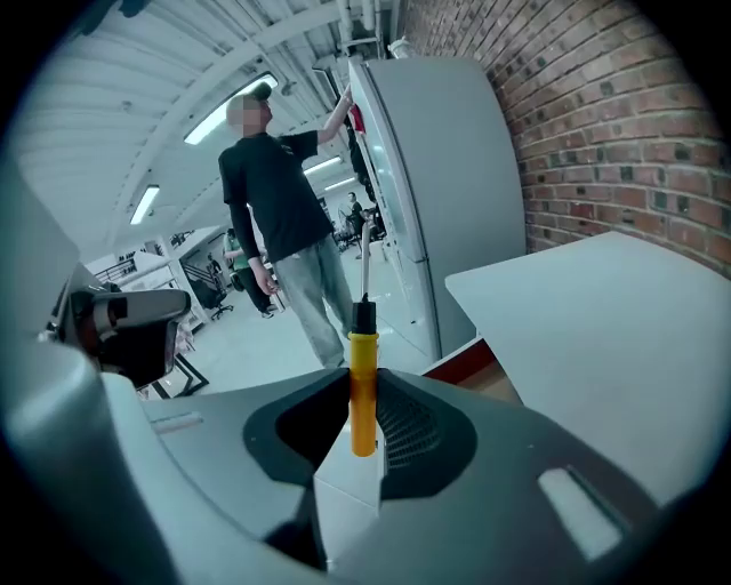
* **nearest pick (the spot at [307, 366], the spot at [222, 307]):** The spot at [307, 366].
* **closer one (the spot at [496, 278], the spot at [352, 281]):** The spot at [496, 278].
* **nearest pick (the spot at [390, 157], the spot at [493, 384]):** The spot at [493, 384].
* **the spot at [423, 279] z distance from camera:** 677 mm.
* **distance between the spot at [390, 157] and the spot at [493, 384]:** 715 mm.
